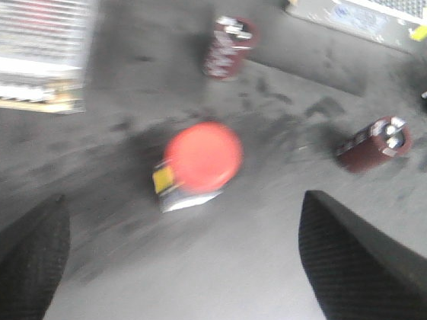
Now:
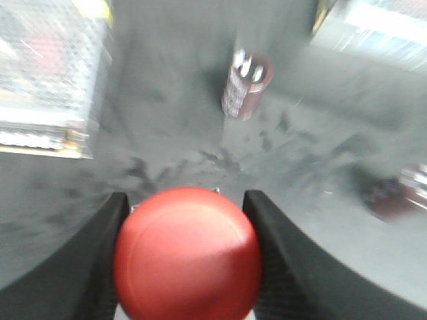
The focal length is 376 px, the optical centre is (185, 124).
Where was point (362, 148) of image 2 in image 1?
[332, 109]
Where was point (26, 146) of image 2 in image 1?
[10, 100]
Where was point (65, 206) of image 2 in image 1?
[52, 159]
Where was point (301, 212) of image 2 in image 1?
[279, 165]
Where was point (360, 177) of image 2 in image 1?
[330, 134]
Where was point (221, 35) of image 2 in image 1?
[202, 3]
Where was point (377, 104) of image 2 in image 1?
[344, 72]
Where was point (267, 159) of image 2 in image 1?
[247, 118]
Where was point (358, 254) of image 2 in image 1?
hidden
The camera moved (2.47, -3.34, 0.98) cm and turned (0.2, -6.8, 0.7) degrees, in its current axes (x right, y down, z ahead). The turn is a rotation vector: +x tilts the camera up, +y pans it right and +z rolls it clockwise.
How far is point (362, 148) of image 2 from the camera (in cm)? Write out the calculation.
Match in image 1: (332, 109)
Lens distortion: small
With the camera's turn undone = (332, 109) rotated by (-0.2, 6.8, -0.7) degrees = (386, 107)
Parallax in y = 107 - 148 = -41 px
Pixels from centre = 107 - 124 = -17 px
Depth = (focal length * move down - pixels from centre * move ahead) / parallax = (376 * (-3.34) - (-17) * 0.98) / (-41) = (-1255.84 - (-16.66)) / (-41) = -1239.18 / (-41) = 30.2 cm
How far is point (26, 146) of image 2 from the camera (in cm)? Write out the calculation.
Match in image 1: (10, 100)
Lens distortion: small
With the camera's turn undone = (10, 100) rotated by (-0.2, 6.8, -0.7) degrees = (61, 104)
Parallax in y = 104 - 146 = -42 px
Pixels from centre = 104 - 124 = -20 px
Depth = (focal length * move down - pixels from centre * move ahead) / parallax = (376 * (-3.34) - (-20) * 0.98) / (-42) = (-1255.84 - (-19.6)) / (-42) = -1236.24 / (-42) = 29.4 cm
